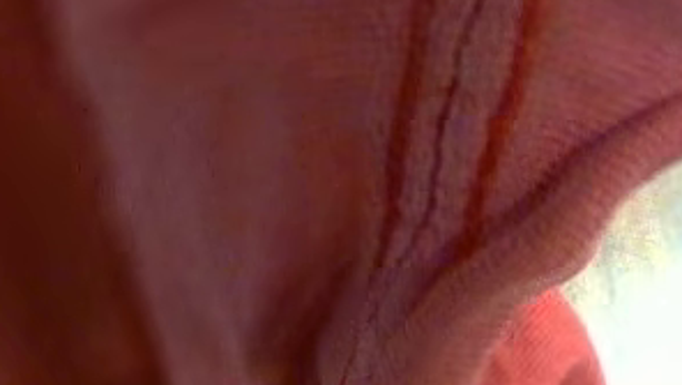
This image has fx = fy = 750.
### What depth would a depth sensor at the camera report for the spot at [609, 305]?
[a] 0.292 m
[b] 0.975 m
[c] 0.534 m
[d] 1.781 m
c

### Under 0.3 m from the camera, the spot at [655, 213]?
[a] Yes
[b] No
b

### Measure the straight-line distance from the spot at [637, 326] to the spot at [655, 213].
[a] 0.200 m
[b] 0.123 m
b

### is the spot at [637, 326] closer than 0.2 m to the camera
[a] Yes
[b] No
b

